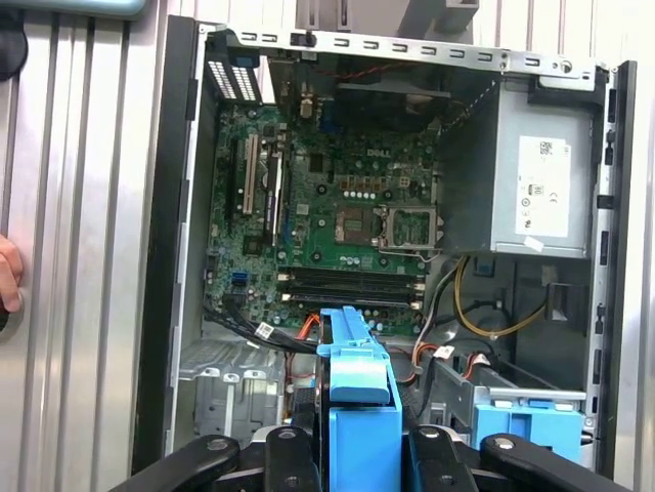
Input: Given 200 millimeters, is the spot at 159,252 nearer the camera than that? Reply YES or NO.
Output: NO
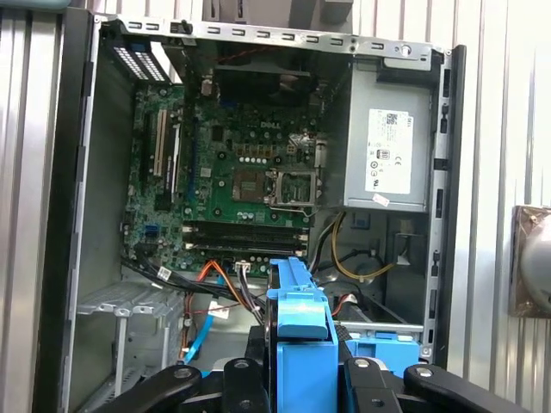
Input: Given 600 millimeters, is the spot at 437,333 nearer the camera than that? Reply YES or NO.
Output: YES
